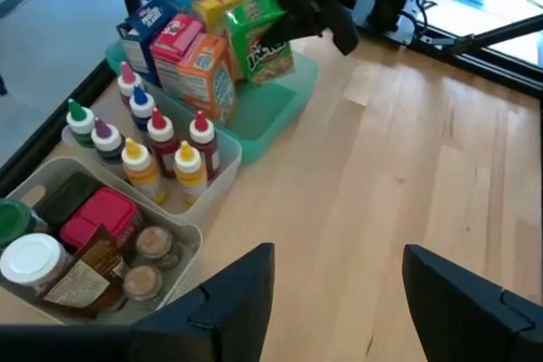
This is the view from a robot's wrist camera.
- The jar tub located at (34,258): how far in front of the fingers, along the direction the hand points?
- 168 millimetres from the fingertips.
- Does the jar tub located at (34,258) lie left or right of the jaws?
- That's left.
- Self-check: in my camera frame, up or down to aim at the jar tub located at (34,258)?
- It has to go down to point at the jar tub located at (34,258).
